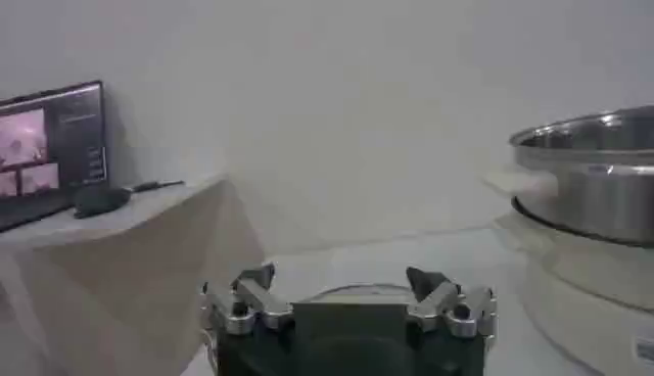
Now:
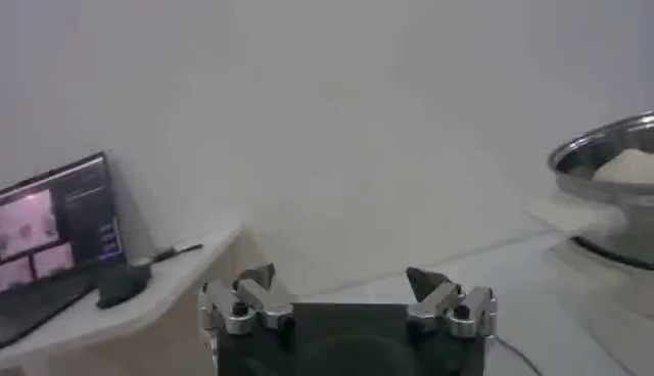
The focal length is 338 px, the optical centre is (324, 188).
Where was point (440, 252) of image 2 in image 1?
[410, 227]
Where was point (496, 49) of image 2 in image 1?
[494, 36]
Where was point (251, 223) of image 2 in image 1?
[235, 172]
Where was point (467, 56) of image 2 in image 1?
[465, 39]
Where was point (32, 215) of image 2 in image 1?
[24, 131]
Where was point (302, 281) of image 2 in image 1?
[276, 236]
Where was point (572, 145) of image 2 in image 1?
[537, 131]
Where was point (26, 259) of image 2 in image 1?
[13, 173]
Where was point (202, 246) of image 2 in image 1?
[183, 183]
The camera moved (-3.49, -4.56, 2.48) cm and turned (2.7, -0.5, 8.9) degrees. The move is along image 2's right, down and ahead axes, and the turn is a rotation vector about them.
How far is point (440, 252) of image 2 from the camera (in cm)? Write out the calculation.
Match in image 1: (410, 227)
Lens distortion: small
With the camera's turn undone = (410, 227) rotated by (-2.7, 0.5, -8.9) degrees = (420, 229)
Disparity in y = 229 − 252 = -23 px
Pixels from centre = 229 − 188 = 41 px
Depth = (focal length × move down − pixels from centre × move ahead) / disparity = (338 × (-4.56) − 41 × 2.48) / (-23) = (-1541.28 − 101.68) / (-23) = -1642.96 / (-23) = 71.4 cm
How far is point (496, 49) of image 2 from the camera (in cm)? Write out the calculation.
Match in image 1: (494, 36)
Lens distortion: small
With the camera's turn undone = (494, 36) rotated by (-2.7, 0.5, -8.9) degrees = (470, 30)
Disparity in x = 470 − 496 = -26 px
Pixels from centre = 470 − 324 = 146 px
Depth = (focal length × move right − pixels from centre × move ahead) / disparity = (338 × (-3.49) − 146 × 2.48) / (-26) = (-1179.62 − 362.08) / (-26) = -1541.7 / (-26) = 59.3 cm
